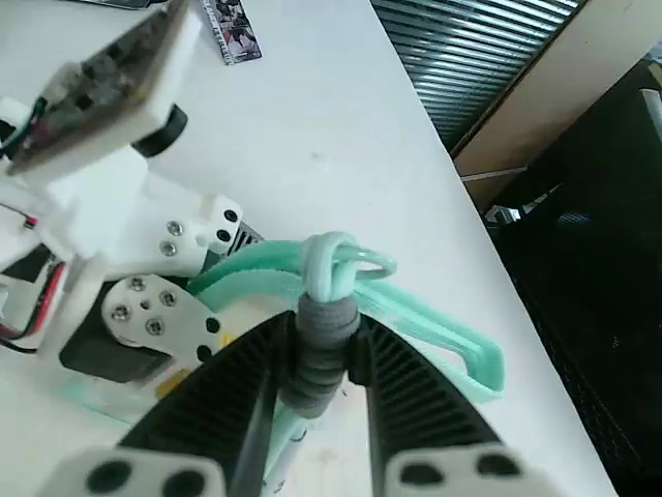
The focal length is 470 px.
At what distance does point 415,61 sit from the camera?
1023 millimetres

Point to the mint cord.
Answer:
[341,260]

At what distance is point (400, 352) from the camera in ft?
0.386

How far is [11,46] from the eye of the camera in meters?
0.379

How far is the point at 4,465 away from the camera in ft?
0.856

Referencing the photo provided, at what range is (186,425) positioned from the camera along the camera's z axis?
0.291 feet

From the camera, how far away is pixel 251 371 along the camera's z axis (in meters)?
0.108

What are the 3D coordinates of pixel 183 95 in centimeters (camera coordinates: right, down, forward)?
(-14.8, -14.4, 44.0)

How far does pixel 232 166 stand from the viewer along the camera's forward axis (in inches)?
16.95

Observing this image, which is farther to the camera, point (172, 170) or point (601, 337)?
point (601, 337)

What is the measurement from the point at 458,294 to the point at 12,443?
0.394 meters

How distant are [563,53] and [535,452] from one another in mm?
878

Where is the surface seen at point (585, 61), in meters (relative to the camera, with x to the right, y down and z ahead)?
(0.566, -0.432, 1.080)

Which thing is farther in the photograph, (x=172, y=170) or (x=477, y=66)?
(x=477, y=66)

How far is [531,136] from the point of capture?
4.277ft

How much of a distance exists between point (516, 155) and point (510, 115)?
25.7 cm

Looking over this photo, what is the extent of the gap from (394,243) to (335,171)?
0.322 feet

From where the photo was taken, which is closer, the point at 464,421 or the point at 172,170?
the point at 464,421
